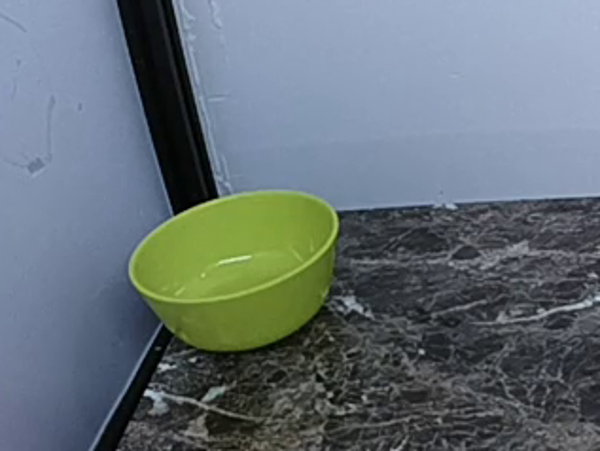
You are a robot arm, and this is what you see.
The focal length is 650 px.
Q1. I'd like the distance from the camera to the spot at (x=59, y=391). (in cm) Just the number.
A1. 33.4

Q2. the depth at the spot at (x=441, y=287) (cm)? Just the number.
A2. 35.4

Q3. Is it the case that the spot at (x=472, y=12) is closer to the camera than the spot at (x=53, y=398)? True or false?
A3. False.

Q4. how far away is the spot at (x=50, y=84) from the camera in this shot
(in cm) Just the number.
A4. 35.8

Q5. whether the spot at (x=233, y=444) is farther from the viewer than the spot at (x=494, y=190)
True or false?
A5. False.

